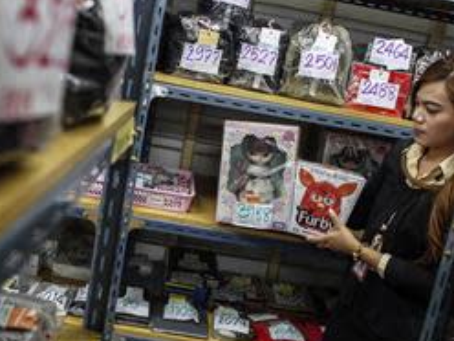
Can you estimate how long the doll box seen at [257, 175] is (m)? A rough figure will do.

0.3

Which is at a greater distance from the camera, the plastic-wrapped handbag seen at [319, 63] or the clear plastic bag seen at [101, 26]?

plastic-wrapped handbag

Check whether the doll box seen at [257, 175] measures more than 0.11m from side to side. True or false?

True

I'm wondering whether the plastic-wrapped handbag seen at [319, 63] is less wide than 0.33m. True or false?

True

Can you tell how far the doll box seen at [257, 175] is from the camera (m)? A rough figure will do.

2.1

